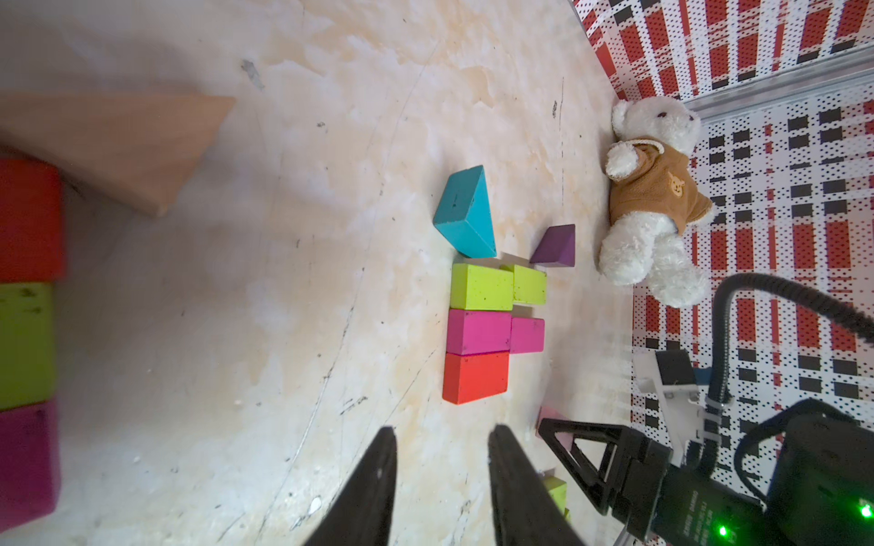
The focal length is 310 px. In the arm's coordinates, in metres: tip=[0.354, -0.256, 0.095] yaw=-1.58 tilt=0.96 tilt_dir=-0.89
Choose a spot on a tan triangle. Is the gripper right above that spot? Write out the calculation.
Tan triangle: pixel (132, 143)
Spot straight below the gripper: (319, 391)
Error right in the picture ≈ -0.070 m
Error up in the picture ≈ 0.081 m
Picture right, in the arm's axes = (cos(yaw), sin(yaw)) = (cos(-1.58), sin(-1.58)) = (-0.009, -1.000)
Picture up, in the arm's axes = (-sin(yaw), cos(yaw)) = (1.000, -0.009)
Move = error right × picture right + error up × picture up = -0.070 × (-0.009, -1.000) + 0.081 × (1.000, -0.009) = (0.082, 0.069) m
New position = tip + move = (0.354, -0.256) + (0.082, 0.069) = (0.436, -0.187) m
Distance to move = √(0.082² + 0.069²) = 0.107 m
Lined up (within 0.02 m)? 0.107 ≥ 0.02, so no
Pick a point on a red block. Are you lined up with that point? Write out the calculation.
Red block: pixel (478, 374)
Spot straight below the gripper: (319, 391)
Error right in the picture ≈ 0.108 m
Error up in the picture ≈ -0.008 m (measured parallel to the ground, though from here the point appears above the landing spot)
Picture right, in the arm's axes = (cos(yaw), sin(yaw)) = (cos(-1.58), sin(-1.58)) = (-0.009, -1.000)
Picture up, in the arm's axes = (-sin(yaw), cos(yaw)) = (1.000, -0.009)
Move = error right × picture right + error up × picture up = 0.108 × (-0.009, -1.000) + (-0.008) × (1.000, -0.009) = (-0.009, -0.108) m
New position = tip + move = (0.354, -0.256) + (-0.009, -0.108) = (0.345, -0.364) m
Distance to move = √((-0.009)² + (-0.108)²) = 0.108 m
Lined up (within 0.02 m)? 0.108 ≥ 0.02, so no
